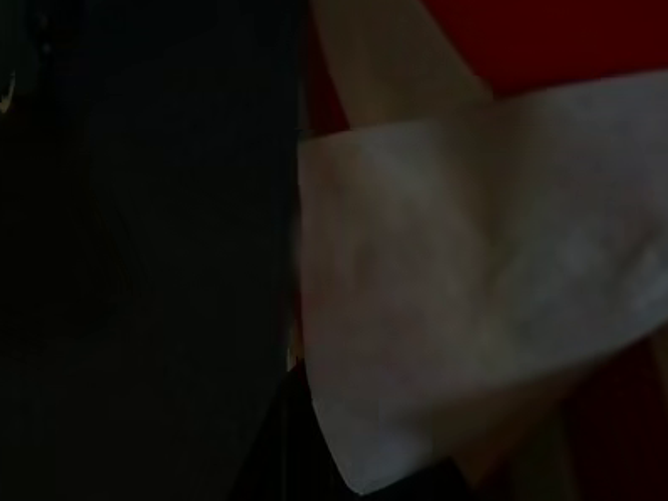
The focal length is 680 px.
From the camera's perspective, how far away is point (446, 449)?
77 mm

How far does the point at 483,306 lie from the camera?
68mm

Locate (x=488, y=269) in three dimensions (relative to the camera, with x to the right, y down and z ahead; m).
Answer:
(0.015, 0.002, 0.067)

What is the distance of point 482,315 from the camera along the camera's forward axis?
2.69 inches

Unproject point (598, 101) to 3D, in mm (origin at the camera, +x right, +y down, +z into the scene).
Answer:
(26, -15, 70)

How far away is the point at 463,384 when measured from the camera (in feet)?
0.235

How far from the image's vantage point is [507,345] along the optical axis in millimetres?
69

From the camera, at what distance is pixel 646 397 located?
2.92 inches

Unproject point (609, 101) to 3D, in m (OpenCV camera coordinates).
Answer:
(0.027, -0.015, 0.070)

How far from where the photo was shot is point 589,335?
0.227 ft

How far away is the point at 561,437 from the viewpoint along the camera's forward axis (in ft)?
0.251

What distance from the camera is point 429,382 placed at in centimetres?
7.2
